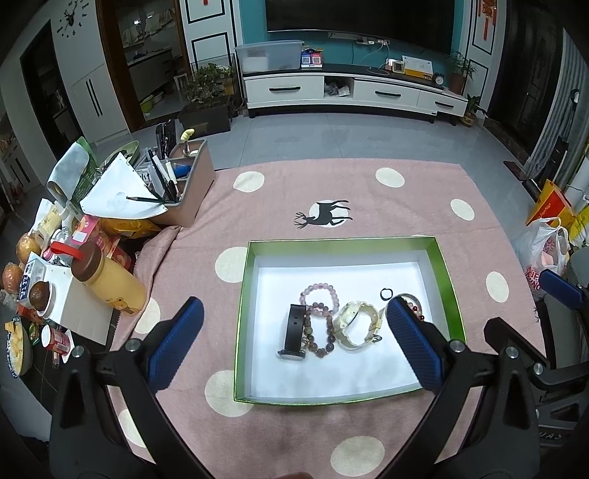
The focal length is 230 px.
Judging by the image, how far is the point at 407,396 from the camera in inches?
8.64

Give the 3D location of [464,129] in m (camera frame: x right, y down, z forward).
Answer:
(1.803, -1.104, 1.696)

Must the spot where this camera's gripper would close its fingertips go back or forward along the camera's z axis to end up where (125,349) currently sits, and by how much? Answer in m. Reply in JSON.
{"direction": "back", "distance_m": 0.072}

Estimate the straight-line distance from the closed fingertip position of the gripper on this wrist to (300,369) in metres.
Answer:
0.192

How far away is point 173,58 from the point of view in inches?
91.10

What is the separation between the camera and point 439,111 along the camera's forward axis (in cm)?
153.2

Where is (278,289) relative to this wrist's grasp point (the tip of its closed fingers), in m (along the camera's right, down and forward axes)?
(-0.024, 0.048, 0.201)

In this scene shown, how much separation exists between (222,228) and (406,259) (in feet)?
1.081

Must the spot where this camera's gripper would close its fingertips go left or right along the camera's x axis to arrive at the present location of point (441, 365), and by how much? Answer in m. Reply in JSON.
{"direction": "right", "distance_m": 0.053}

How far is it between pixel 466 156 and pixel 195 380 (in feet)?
6.786

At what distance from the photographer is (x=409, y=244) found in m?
0.304

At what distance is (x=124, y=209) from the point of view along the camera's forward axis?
0.294 meters

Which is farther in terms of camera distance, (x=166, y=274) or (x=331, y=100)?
(x=331, y=100)

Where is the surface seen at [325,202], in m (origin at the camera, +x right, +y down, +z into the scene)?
(0.062, -0.061, 0.440)

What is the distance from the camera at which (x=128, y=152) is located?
402 mm

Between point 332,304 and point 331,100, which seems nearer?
point 332,304

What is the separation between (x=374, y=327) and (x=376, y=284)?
75 millimetres

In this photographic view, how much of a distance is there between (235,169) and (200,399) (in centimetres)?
47.3

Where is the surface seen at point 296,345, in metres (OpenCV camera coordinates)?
(0.003, 0.130, 0.241)

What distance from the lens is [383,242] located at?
30.0cm

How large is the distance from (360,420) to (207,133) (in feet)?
6.014

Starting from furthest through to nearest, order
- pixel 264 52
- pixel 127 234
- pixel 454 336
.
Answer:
pixel 264 52 → pixel 127 234 → pixel 454 336

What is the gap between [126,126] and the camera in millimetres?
1769

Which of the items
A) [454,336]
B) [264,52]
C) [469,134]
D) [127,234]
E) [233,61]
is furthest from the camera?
[469,134]

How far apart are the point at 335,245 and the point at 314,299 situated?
0.086 m

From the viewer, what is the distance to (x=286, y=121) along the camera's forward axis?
1606 mm

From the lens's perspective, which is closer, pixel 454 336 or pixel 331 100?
pixel 454 336
